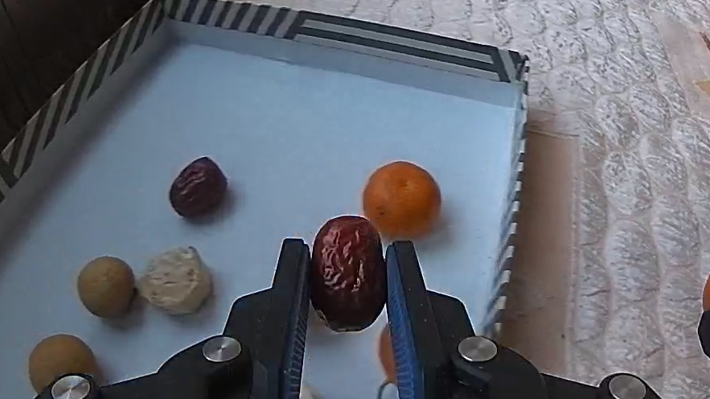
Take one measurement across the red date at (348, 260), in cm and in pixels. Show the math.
Real size ≈ 2.9 cm
Edges: (348, 215), (348, 331)
Size in the image = 331 - 215 = 116 px
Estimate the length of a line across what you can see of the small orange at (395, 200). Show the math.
Real size ≈ 3.1 cm
Edges: (363, 200), (441, 200)
Size in the image = 441 - 363 = 78 px
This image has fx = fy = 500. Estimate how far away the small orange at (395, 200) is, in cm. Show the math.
Depth = focal length × real size / size in the image = 500 × 3.1 / 78 = 19.9 cm
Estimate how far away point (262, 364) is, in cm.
7.7
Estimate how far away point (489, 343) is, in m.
0.08
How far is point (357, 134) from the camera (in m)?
0.25
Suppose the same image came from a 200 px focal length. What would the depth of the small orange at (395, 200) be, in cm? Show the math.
Depth = focal length × real size / size in the image = 200 × 3.1 / 78 = 7.9 cm
